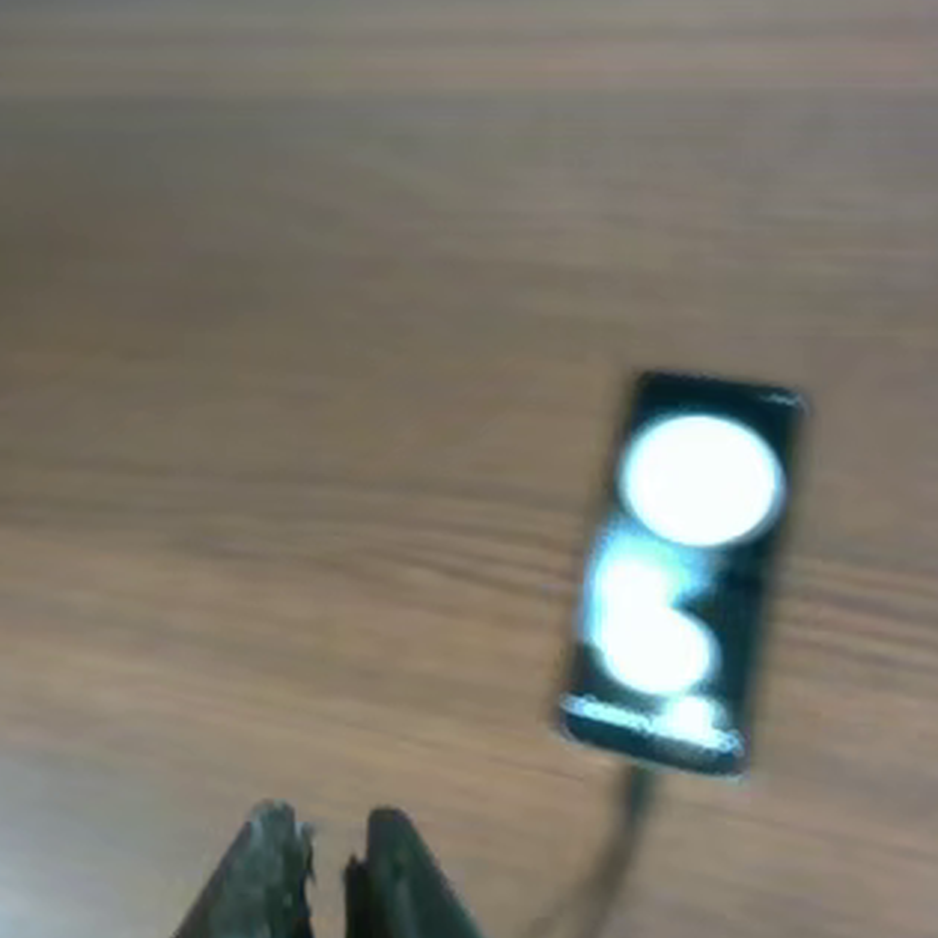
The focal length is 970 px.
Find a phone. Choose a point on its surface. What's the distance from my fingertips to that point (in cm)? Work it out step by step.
Where the fingertips would meet: at (334, 852), depth ≈ 9.5 cm
Phone: at (692, 519), depth ≈ 40.1 cm
Ahead = object depth − fingertip depth = 40.1 − 9.5 = 30.6 cm
Right of the fingertips ≈ 14.8 cm
Down from the fingertips ≈ -2.6 cm
Straight-line distance = √(ahead² + right² + down²) = √(30.6² + 14.8² + (-2.6)²) = 34.1 cm
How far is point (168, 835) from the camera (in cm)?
41.1
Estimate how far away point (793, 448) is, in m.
0.403
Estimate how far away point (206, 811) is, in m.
0.410
